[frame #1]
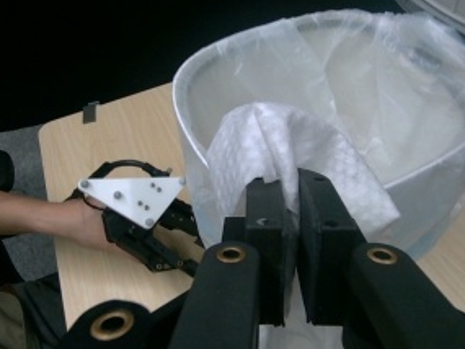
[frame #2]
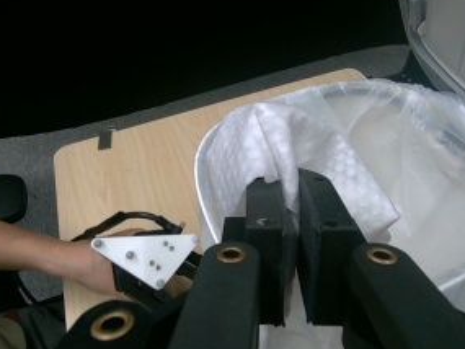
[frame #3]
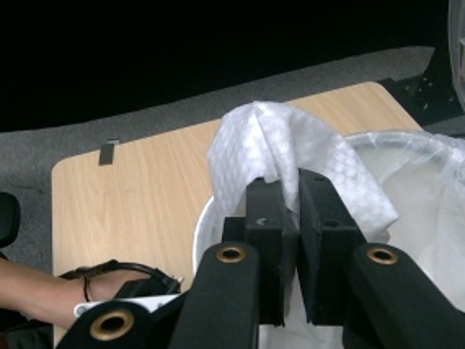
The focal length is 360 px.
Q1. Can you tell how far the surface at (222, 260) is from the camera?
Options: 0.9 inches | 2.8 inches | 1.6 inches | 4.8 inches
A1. 2.8 inches

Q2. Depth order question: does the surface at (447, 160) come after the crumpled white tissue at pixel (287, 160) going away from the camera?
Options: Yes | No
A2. Yes

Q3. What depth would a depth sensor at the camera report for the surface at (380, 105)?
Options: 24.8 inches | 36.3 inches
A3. 24.8 inches

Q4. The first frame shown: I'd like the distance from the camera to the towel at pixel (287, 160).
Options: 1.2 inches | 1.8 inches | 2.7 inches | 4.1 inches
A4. 4.1 inches

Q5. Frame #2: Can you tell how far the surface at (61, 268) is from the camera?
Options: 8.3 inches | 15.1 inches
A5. 15.1 inches

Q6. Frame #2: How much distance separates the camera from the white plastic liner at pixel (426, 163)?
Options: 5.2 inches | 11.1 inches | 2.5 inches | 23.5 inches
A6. 11.1 inches

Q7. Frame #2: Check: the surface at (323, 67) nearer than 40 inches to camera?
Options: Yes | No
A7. No

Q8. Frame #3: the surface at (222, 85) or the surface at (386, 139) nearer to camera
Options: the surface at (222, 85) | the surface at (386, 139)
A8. the surface at (386, 139)

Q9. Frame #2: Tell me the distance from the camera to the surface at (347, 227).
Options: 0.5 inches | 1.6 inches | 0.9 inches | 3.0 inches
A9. 3.0 inches

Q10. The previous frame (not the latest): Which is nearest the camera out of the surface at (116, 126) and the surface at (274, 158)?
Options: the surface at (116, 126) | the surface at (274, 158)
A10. the surface at (274, 158)

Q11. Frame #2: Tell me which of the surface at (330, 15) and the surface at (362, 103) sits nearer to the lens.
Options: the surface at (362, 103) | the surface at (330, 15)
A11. the surface at (362, 103)

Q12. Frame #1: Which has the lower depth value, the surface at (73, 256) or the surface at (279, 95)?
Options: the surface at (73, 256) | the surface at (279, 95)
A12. the surface at (279, 95)

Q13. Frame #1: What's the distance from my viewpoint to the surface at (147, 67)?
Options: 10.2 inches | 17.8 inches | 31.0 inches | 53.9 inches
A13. 53.9 inches

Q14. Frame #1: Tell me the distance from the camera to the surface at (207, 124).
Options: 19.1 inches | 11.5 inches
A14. 11.5 inches

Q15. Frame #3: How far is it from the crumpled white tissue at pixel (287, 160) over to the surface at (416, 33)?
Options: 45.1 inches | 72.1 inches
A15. 72.1 inches

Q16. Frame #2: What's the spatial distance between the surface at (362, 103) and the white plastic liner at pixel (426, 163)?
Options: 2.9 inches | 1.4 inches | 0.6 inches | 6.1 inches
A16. 2.9 inches

